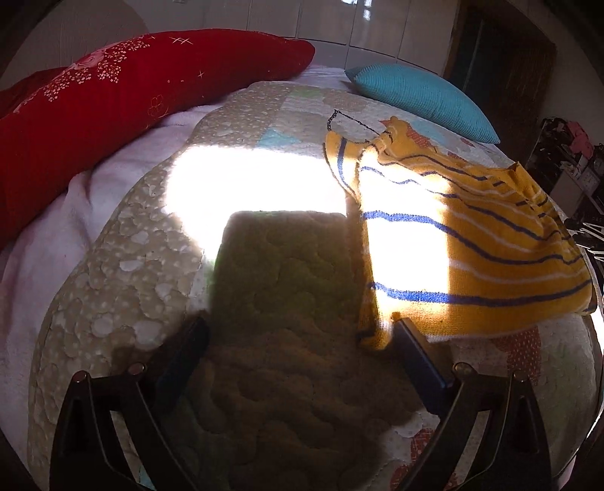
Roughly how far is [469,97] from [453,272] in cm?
351.3

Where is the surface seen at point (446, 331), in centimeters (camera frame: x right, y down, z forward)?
(7.5, 4.0, 9.6)

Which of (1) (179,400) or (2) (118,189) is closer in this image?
(1) (179,400)

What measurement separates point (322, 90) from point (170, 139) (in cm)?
36.3

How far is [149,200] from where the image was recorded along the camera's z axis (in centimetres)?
15.2

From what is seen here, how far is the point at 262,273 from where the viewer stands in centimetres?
12.8

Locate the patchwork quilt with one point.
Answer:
(125,264)

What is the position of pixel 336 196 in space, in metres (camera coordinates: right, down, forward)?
(0.030, -0.046, 0.182)

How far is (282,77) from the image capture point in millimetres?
550

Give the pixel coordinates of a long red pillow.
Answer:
(113, 98)

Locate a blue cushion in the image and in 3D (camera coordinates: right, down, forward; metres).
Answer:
(418, 94), at (0.281, -0.372, 0.400)

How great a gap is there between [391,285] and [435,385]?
5.5 centimetres

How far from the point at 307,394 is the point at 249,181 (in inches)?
6.18

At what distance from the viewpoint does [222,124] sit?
245mm

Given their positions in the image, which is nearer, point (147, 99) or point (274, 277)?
point (274, 277)

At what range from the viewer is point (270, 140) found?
0.232 m

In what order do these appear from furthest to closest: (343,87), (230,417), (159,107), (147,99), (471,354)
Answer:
(343,87) → (159,107) → (147,99) → (471,354) → (230,417)

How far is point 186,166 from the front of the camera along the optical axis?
18.3 centimetres

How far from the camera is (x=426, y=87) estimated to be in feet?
1.274

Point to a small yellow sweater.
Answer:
[471,234]

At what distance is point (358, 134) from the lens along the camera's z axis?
11.83 inches
